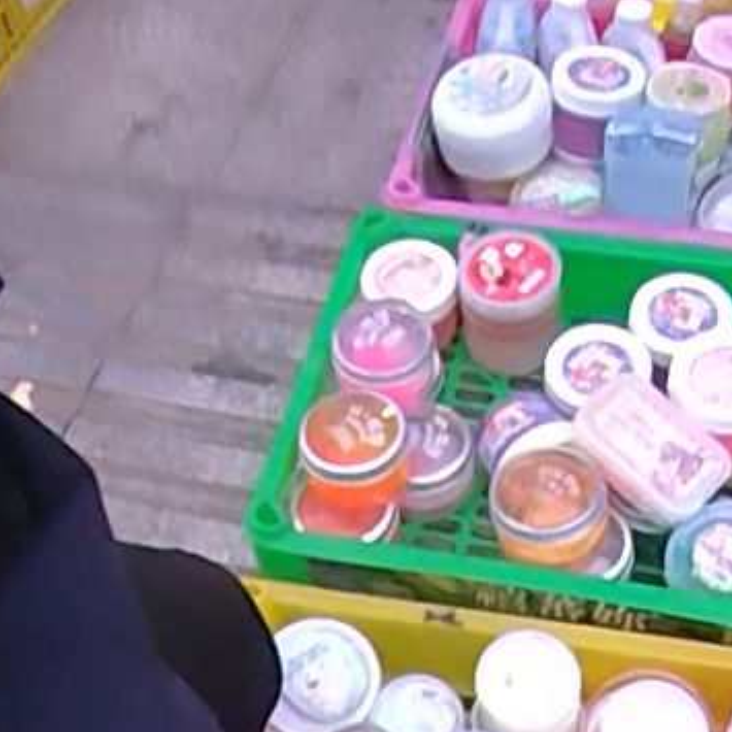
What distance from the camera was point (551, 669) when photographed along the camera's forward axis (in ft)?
1.843

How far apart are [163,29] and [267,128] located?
196mm

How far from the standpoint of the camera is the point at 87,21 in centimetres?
116.0

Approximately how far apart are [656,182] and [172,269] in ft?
1.305

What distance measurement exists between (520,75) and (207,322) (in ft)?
1.002

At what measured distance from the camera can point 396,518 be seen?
0.740 m

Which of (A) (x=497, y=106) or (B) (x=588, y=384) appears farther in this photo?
(A) (x=497, y=106)

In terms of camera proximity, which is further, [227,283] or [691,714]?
[227,283]

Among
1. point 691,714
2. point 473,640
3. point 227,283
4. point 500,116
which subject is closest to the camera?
point 691,714

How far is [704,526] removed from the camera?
0.670 m

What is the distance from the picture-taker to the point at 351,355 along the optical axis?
0.755 metres

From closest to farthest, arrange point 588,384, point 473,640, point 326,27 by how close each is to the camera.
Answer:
1. point 473,640
2. point 588,384
3. point 326,27

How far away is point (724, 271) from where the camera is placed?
80.3 centimetres

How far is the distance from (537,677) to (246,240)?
521 millimetres

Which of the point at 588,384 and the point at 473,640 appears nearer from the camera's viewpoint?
the point at 473,640

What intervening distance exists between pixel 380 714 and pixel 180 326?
0.400 metres

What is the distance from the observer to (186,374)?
35.14 inches

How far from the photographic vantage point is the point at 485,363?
2.717ft

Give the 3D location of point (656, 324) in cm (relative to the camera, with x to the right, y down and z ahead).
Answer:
(19.7, -2.8, 77.6)

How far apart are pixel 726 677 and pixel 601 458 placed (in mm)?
145

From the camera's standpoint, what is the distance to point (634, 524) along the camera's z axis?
28.02 inches

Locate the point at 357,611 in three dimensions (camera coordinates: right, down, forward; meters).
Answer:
(-0.005, 0.141, 0.655)

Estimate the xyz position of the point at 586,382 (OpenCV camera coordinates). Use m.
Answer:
(0.146, 0.011, 0.759)
